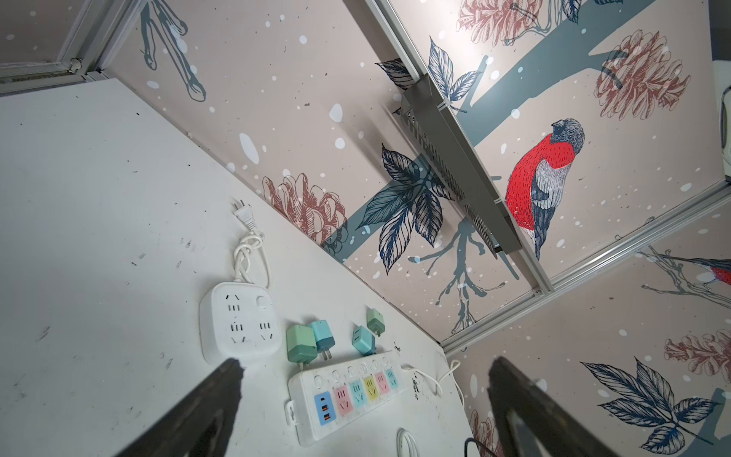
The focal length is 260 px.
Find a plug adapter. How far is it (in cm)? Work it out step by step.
Pixel: (240, 324)
Opposite edges: (200, 327), (277, 320)
Size in the image = sqrt((277 - 200)^2 + (327 - 320)^2) = 77 px
Actual size: about 9.7 cm
Distance = focal length * actual size / size in the image = 260 * 9.7 / 77 = 32.8 cm
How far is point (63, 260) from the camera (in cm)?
24.9
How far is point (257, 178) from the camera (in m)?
0.60
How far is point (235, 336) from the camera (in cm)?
31.3
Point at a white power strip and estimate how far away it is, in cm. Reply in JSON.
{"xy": [336, 392], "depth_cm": 38.6}
